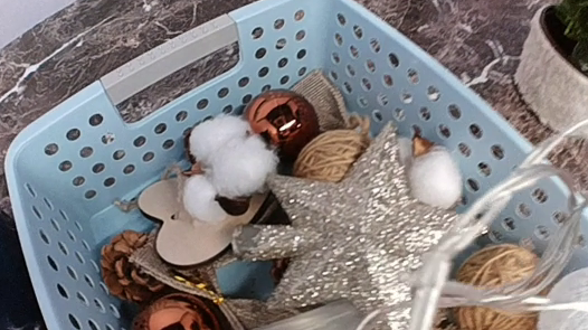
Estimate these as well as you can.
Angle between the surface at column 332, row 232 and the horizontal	30°
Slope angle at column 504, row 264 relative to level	15°
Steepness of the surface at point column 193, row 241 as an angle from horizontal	9°
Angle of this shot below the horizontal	58°
